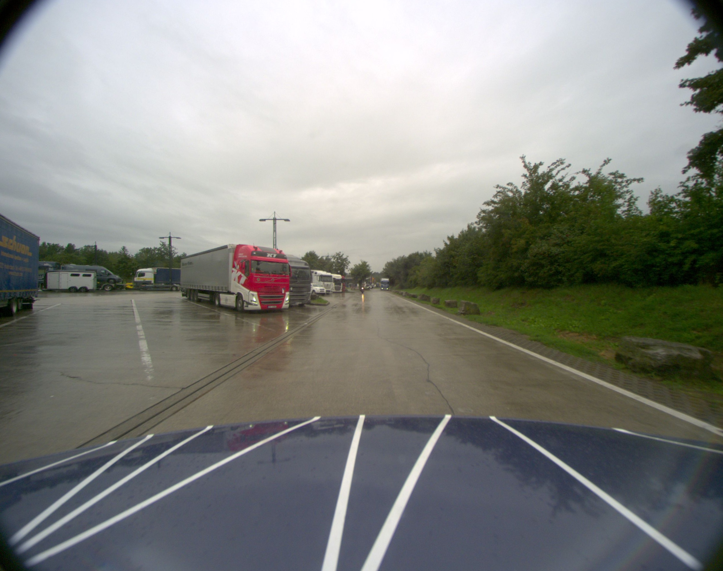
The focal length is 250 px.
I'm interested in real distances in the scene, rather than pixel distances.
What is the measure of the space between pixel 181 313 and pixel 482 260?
20359 mm

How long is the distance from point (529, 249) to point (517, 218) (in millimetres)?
2327

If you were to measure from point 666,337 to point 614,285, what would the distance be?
447 cm

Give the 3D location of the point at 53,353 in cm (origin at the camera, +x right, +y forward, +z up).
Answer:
(-740, 608, -155)

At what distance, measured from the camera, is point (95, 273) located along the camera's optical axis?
32437 millimetres

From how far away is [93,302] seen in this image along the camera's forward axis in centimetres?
1886

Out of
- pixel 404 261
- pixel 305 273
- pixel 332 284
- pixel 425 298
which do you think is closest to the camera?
pixel 305 273

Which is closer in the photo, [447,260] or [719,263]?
[719,263]

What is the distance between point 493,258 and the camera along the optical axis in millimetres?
16593

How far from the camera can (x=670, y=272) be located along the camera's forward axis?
756 cm

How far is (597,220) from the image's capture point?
1147cm

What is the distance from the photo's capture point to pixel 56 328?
30.1 ft

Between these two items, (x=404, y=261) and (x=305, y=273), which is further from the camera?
(x=404, y=261)

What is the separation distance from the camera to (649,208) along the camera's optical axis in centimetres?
957

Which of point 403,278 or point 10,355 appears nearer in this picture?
point 10,355

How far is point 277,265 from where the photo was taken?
15857 millimetres

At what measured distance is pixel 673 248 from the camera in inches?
299

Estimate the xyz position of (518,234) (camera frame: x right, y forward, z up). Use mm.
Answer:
(8526, 13909, 2939)

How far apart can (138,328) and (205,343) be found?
442 centimetres

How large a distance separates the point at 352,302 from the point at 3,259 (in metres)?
19.9

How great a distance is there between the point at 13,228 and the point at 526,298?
2320 centimetres

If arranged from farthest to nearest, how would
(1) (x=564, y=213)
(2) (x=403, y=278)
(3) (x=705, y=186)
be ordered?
(2) (x=403, y=278), (1) (x=564, y=213), (3) (x=705, y=186)

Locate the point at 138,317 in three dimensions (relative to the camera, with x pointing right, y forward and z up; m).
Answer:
(-10.81, 12.23, -1.41)
